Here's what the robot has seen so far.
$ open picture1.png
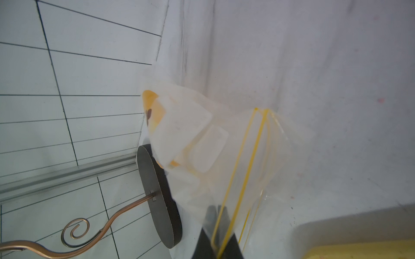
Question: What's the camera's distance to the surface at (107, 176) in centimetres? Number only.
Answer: 44.7

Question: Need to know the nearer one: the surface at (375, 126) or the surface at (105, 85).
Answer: surface at (375, 126)

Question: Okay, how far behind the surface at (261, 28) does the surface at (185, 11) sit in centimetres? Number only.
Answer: 5.6

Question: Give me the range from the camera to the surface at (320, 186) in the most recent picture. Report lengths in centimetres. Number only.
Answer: 10.3

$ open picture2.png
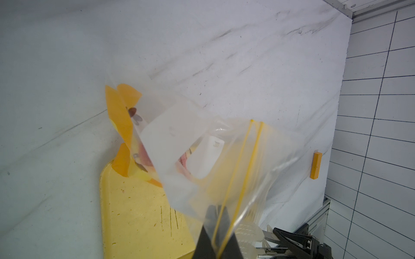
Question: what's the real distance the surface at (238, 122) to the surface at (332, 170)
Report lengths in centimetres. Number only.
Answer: 61.4

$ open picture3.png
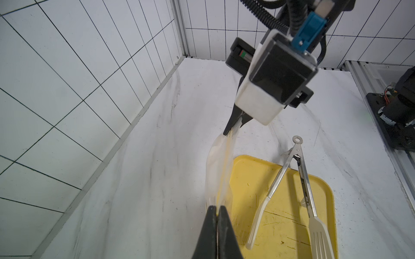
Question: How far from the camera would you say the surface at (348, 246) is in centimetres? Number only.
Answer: 26.4

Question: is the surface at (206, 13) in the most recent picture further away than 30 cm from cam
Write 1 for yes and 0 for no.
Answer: 1

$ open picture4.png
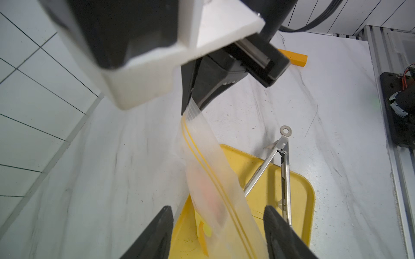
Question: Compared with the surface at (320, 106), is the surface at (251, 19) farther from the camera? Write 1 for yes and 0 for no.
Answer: 0

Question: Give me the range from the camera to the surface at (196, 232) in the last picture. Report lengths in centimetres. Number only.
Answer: 25.9

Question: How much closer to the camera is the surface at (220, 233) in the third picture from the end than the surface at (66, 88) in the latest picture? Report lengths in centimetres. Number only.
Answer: 27.6

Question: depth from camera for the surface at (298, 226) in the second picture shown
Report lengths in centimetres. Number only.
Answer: 56.8

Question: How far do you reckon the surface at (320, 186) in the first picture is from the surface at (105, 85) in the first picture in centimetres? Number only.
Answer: 35.1

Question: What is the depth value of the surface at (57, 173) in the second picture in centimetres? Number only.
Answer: 17.4

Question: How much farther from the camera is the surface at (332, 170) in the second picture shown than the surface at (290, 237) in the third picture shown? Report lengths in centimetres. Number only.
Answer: 37.9

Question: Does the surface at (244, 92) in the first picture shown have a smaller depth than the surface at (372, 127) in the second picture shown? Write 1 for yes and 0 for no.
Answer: 1

